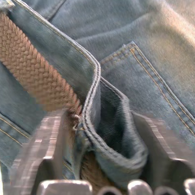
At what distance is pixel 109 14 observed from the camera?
0.16 m

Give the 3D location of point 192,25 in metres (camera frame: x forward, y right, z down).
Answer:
(0.149, 0.086, -0.065)

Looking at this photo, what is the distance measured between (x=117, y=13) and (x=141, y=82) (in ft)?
0.25

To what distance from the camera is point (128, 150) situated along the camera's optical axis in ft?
0.24

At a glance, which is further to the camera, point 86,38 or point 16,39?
point 86,38

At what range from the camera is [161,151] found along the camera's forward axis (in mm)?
62

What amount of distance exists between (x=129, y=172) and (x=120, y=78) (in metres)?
0.09

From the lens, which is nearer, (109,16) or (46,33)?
(46,33)

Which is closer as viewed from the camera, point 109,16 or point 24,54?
point 24,54

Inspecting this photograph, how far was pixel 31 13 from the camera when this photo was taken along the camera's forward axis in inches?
4.65

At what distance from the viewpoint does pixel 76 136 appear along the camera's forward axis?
0.248ft

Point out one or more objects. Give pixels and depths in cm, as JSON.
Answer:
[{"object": "belt", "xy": [31, 69], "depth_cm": 10.6}]

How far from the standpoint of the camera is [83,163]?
7.5cm

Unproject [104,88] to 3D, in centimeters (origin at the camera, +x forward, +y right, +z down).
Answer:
(10.3, 0.5, -0.5)

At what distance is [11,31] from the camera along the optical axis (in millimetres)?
115

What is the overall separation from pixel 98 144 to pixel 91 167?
1.5 cm

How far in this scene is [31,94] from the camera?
108 millimetres

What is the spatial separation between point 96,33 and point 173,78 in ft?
0.27
